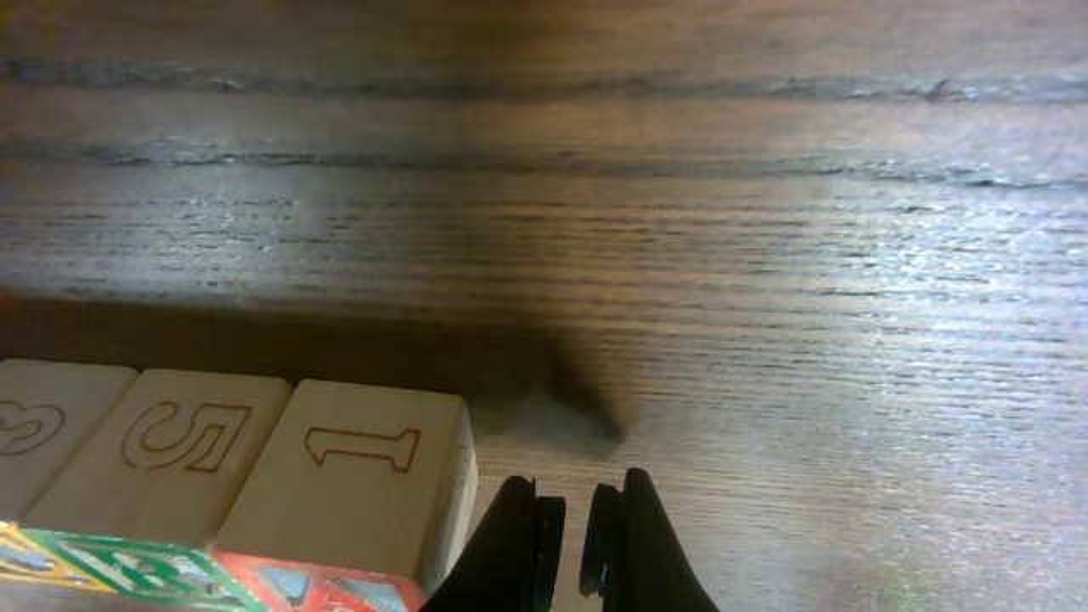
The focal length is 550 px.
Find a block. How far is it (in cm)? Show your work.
Location: (357, 495)
Endpoints: (338, 567), (365, 387)
Apparent span = √((365 - 338)² + (567 - 387)²) = 182 px
Physical span ≈ 2.8 cm
Depth = focal length × physical span / apparent span = 550 × 2.8 / 182 = 8.5 cm
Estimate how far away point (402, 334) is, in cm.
8.5
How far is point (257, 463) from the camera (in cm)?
8.4
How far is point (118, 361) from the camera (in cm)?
10.1
